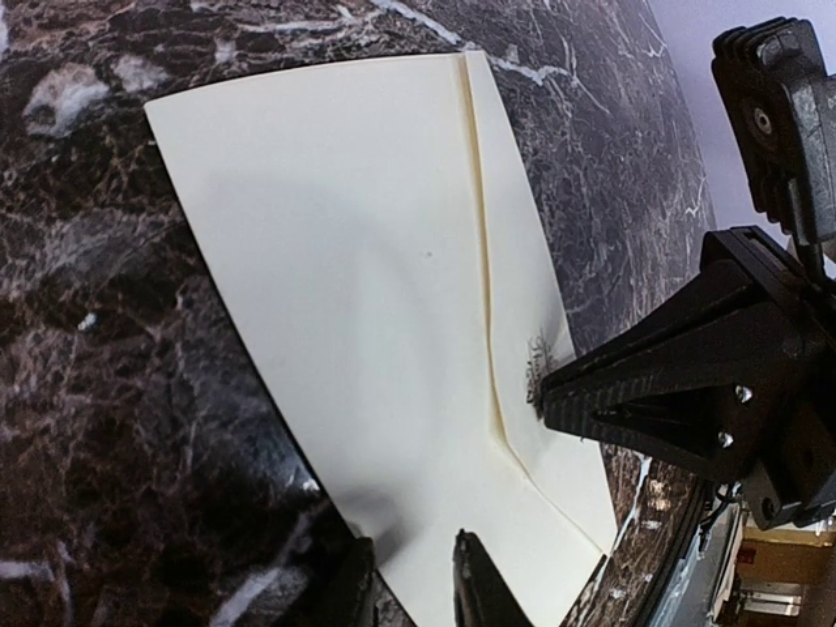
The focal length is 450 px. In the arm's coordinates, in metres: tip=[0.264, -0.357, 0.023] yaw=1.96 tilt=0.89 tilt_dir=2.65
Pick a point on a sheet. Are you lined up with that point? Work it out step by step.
Sheet: pixel (355, 195)
Spot straight below the gripper: (391, 542)
Error right in the image ≈ -0.010 m
Error up in the image ≈ 0.082 m
Image right, in the arm's axes = (cos(yaw), sin(yaw)) = (cos(1.96), sin(1.96)) = (-0.379, 0.925)
Image up, in the arm's axes = (-sin(yaw), cos(yaw)) = (-0.925, -0.379)
Move = error right × image right + error up × image up = -0.010 × (-0.379, 0.925) + 0.082 × (-0.925, -0.379) = (-0.072, -0.040) m
Goal = tip + move = (0.264, -0.357) + (-0.072, -0.040) = (0.192, -0.397) m
Length of the move = √((-0.072)² + (-0.040)²) = 0.082 m
Lined up (within 0.02 m)? 0.082 ≥ 0.02, so no
